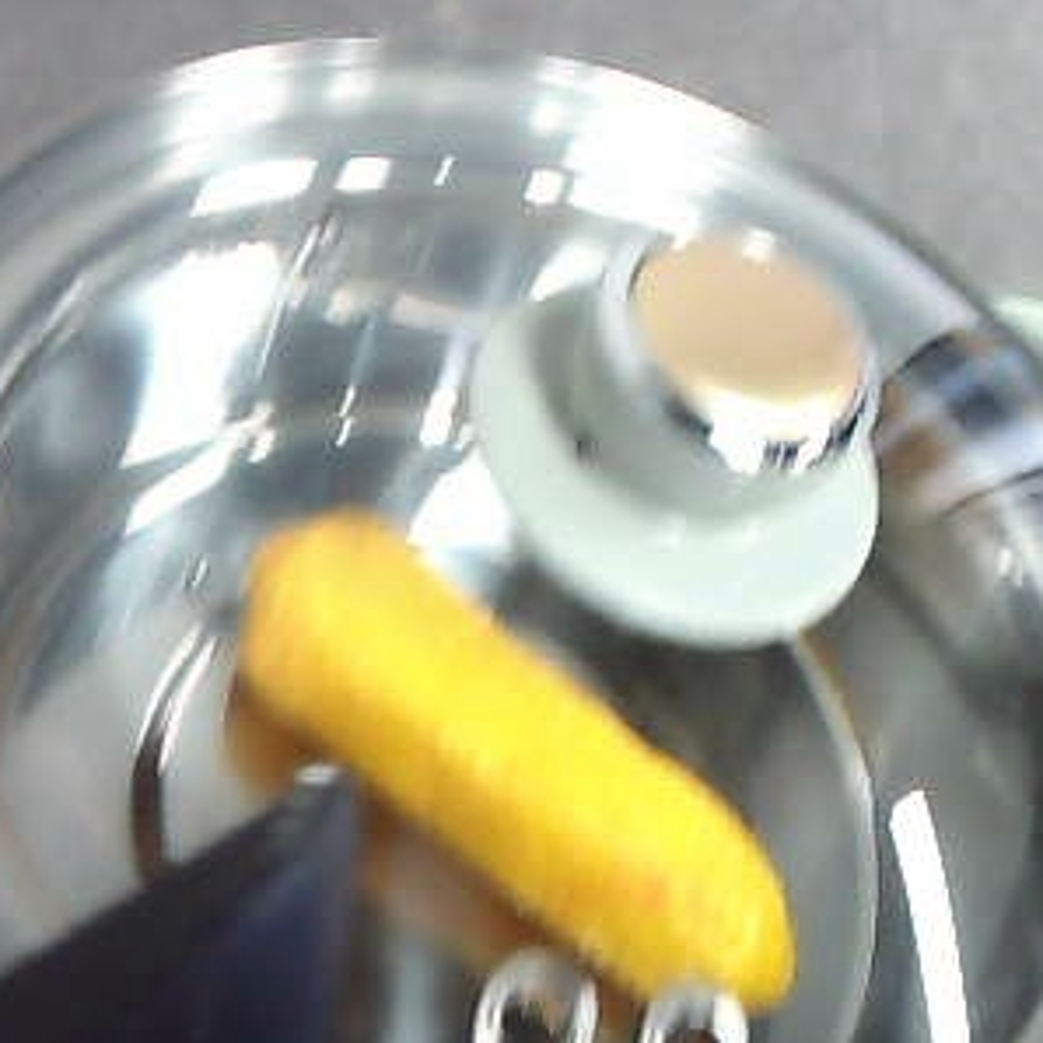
Q: If you listed the objects in the order a Hebrew reader scans a line, which comes first, the lid or the yellow corn?
A: the yellow corn
Q: To slide the yellow corn until it touches the lid, which way, right or left, must the yellow corn be pushed as seen in the image?
A: left
